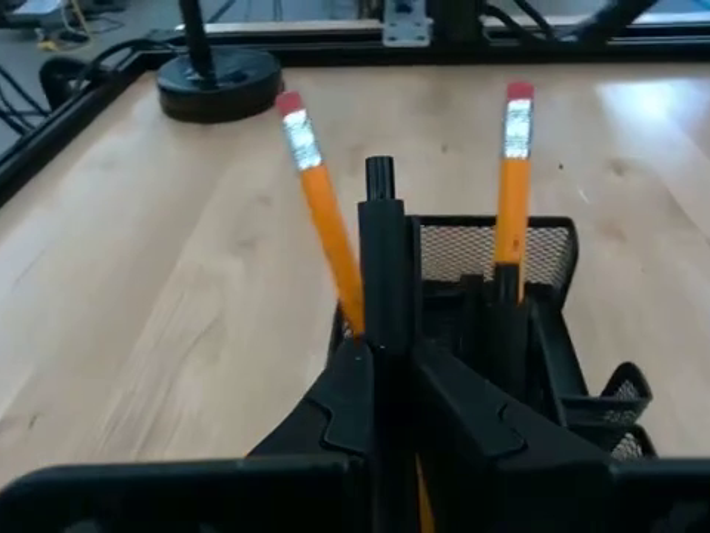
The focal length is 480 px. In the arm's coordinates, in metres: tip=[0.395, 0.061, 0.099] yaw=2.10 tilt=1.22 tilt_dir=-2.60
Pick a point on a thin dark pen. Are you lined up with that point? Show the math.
Thin dark pen: at (377, 236)
Spot straight below the gripper: (390, 355)
Gap right in the picture ≈ -0.003 m
Gap up in the picture ≈ 0.011 m
Picture right, in the arm's axes = (cos(yaw), sin(yaw)) = (cos(2.10), sin(2.10)) = (-0.505, 0.863)
Picture up, in the arm's axes = (-sin(yaw), cos(yaw)) = (-0.863, -0.505)
Move = gap right × picture right + gap up × picture up = -0.003 × (-0.505, 0.863) + 0.011 × (-0.863, -0.505) = (-0.008, -0.008) m
New position = tip + move = (0.395, 0.061) + (-0.008, -0.008) = (0.387, 0.053) m
Distance to move = √((-0.008)² + (-0.008)²) = 0.011 m
Lined up (within 0.02 m)? 0.011 < 0.02, so yes
